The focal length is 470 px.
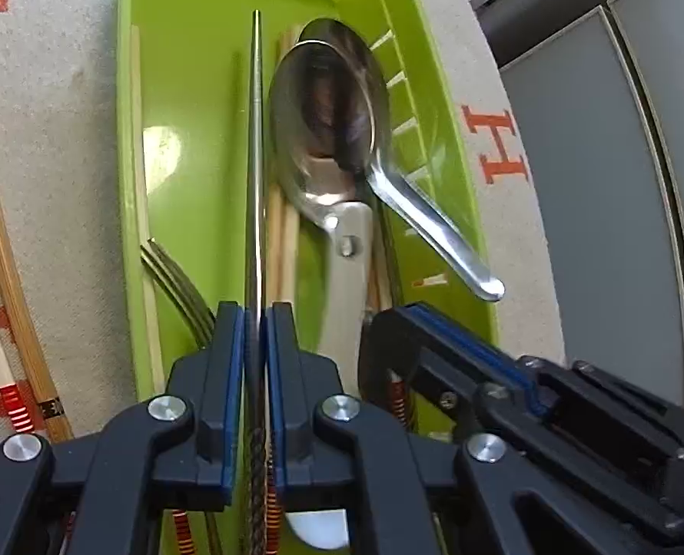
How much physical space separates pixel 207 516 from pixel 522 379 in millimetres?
108

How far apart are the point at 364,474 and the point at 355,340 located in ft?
0.293

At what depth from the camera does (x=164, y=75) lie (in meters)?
0.152

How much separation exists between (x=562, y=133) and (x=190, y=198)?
55.6 centimetres

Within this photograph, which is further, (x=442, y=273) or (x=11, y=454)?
(x=442, y=273)

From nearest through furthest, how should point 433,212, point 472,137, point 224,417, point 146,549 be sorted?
1. point 146,549
2. point 224,417
3. point 433,212
4. point 472,137

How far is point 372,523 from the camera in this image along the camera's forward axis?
0.204 ft

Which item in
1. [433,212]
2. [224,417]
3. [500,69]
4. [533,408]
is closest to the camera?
[224,417]

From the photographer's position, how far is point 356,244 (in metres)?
0.163

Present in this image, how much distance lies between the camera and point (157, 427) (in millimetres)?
75

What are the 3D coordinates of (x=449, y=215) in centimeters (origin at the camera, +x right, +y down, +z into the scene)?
(3.9, -2.1, 16.9)

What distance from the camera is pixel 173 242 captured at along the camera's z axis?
0.489ft

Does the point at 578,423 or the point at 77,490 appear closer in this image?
the point at 77,490

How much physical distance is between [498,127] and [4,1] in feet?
0.840

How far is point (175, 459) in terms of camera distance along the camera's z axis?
0.243ft

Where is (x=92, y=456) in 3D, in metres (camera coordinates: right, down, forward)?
(-0.041, 0.033, 0.070)

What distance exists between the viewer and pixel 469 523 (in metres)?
0.069

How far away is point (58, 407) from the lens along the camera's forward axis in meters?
0.120

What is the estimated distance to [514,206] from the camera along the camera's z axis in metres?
0.250

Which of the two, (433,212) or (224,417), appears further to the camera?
(433,212)

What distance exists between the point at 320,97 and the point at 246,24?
0.053m

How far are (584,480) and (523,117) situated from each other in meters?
0.615

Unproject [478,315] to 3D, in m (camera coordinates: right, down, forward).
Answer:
(0.048, 0.014, 0.161)
